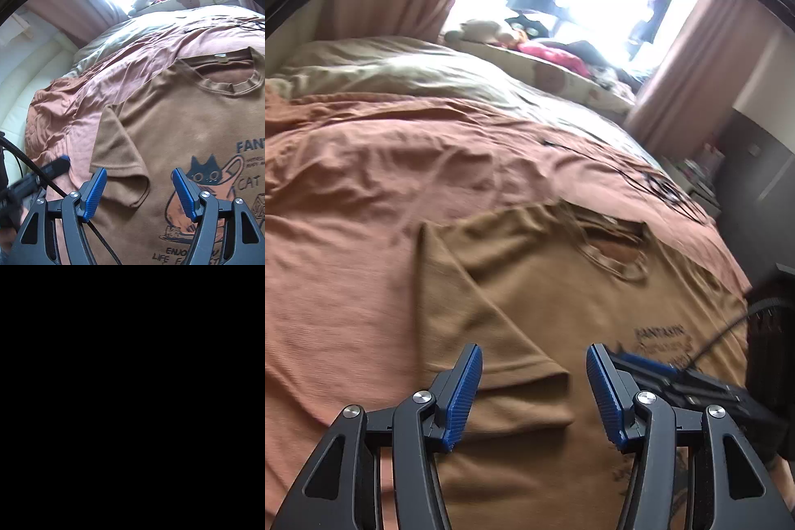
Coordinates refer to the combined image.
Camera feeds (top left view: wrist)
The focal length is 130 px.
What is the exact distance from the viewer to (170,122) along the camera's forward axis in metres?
0.195

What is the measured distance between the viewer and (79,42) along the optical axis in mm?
1085

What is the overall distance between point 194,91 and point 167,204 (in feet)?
0.608

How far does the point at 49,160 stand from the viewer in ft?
1.495

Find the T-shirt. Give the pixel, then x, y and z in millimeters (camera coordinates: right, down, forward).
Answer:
[192, 126], at (86, -9, 170)

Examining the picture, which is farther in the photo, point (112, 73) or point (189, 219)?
point (112, 73)

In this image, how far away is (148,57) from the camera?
1.077 ft

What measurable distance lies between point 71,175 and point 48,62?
127.7 cm

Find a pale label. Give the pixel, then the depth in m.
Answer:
(220,56), 0.177 m

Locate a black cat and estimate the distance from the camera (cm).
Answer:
(204, 173), 12.7 cm

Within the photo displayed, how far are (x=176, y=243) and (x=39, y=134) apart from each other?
0.705 meters

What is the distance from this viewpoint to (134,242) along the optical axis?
11.7 cm

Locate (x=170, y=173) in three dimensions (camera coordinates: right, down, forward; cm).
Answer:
(4.9, 5.2, 15.1)

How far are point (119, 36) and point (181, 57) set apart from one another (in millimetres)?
564

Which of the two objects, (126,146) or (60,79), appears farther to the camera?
(60,79)

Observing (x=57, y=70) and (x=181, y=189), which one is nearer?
(x=181, y=189)

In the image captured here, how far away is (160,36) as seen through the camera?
17.15 inches

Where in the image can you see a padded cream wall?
(13,101)

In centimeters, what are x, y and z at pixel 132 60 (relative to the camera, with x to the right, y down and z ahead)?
(-0.4, -23.3, 36.6)

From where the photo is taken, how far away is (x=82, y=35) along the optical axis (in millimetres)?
996

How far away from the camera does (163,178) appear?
0.500 ft

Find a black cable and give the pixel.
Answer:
(29, 160)
